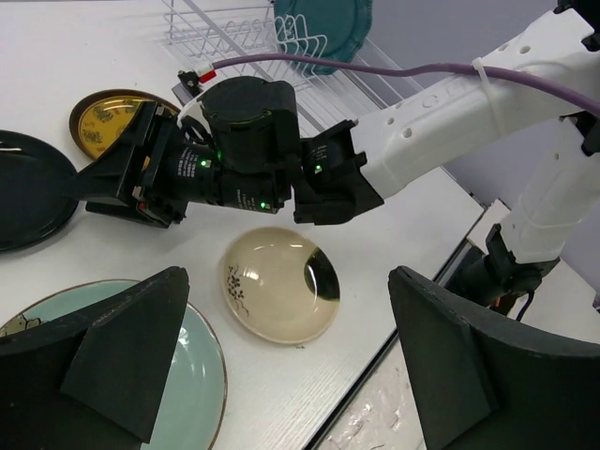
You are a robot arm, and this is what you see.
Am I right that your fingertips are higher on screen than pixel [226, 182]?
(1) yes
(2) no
(2)

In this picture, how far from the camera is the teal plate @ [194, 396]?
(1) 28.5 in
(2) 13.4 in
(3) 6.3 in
(2)

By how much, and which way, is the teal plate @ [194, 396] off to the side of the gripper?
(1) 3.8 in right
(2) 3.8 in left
(2)

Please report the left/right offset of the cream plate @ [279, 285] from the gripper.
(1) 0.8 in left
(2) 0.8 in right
(1)

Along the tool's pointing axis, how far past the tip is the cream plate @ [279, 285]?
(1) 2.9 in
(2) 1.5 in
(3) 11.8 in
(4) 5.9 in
(4)

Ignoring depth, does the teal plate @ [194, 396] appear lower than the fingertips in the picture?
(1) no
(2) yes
(2)

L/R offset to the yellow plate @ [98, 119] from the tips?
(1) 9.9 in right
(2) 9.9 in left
(2)

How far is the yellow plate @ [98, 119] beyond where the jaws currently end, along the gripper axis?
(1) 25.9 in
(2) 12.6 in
(2)

